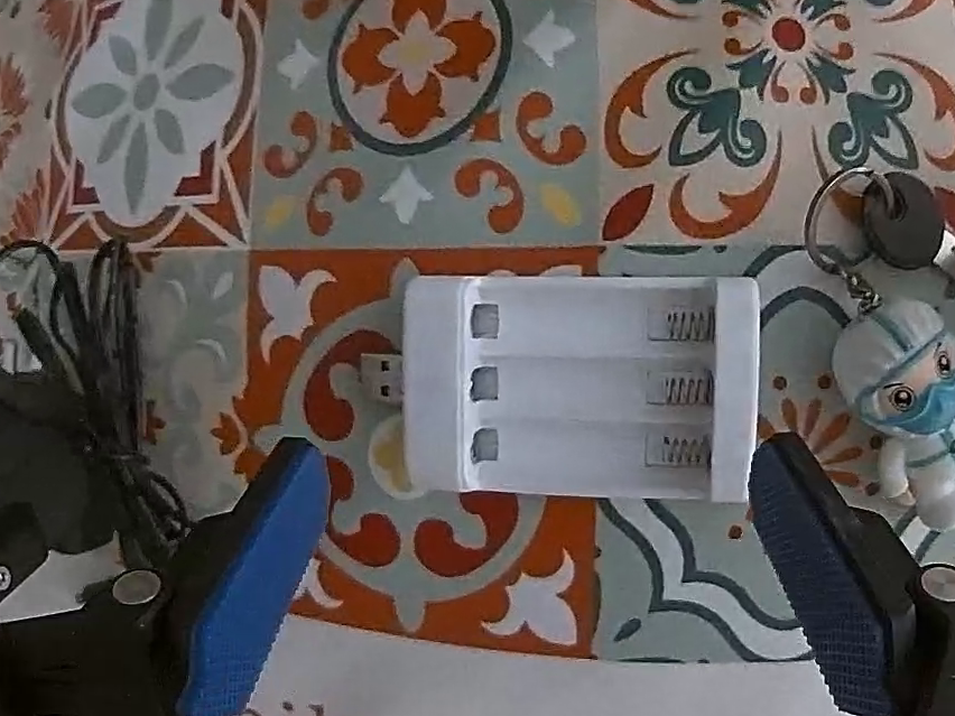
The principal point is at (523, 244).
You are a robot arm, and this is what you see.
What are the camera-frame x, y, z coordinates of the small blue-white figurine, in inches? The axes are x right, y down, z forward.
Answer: (2.7, 0.7, 4.6)
